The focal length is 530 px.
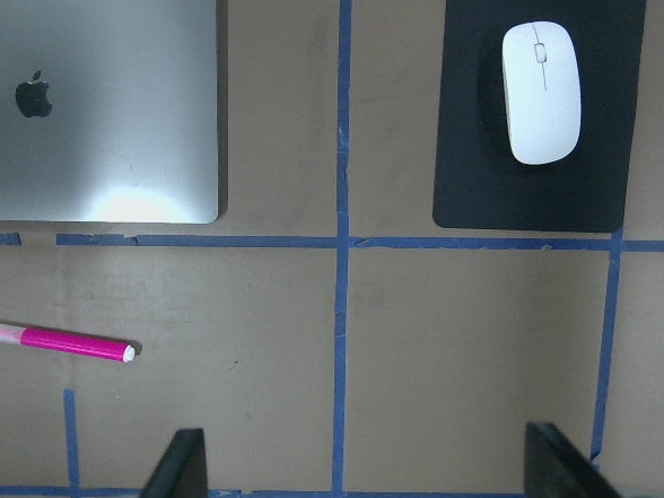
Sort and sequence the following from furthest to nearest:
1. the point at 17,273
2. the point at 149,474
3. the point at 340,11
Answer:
the point at 149,474, the point at 17,273, the point at 340,11

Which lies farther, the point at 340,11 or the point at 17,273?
the point at 17,273

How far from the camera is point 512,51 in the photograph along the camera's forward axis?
41.2 centimetres

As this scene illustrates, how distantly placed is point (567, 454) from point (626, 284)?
399mm

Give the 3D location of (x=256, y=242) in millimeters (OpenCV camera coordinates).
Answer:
(-66, -6, 457)

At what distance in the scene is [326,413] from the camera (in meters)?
0.48

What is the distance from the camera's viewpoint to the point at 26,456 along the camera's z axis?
0.48m

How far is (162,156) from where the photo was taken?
0.44m

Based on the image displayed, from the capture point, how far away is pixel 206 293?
46.3cm

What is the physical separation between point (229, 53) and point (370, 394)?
0.32 m

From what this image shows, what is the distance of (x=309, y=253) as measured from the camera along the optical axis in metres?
0.46

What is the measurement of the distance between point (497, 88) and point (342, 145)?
137 mm

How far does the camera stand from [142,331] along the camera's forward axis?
1.536 ft

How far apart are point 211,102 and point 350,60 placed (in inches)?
4.73

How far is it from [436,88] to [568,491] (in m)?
0.37

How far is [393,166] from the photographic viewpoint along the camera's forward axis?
0.45 m

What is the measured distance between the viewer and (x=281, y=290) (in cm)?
46.4

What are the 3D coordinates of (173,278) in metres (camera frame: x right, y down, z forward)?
(-0.140, 0.026, 0.461)

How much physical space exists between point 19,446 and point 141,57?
0.37 metres

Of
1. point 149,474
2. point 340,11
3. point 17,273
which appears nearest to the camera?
point 340,11

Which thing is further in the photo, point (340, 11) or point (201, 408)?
point (201, 408)

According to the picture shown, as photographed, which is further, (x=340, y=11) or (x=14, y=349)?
(x=14, y=349)

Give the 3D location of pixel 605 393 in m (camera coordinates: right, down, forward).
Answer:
(0.250, 0.132, 0.483)
